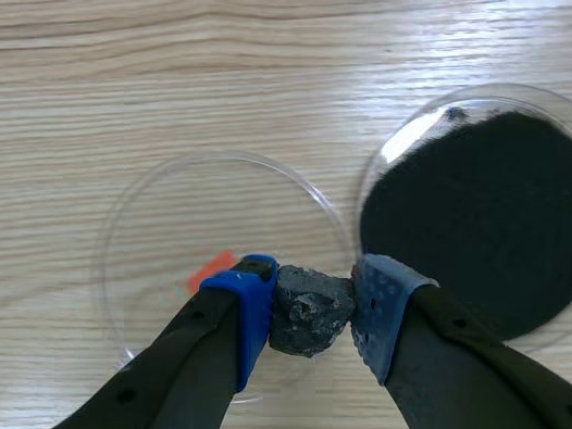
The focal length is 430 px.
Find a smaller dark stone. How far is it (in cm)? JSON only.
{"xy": [312, 303], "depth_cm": 12.7}
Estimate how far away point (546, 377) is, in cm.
7.8
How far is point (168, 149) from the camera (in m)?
0.161
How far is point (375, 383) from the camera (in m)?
0.162
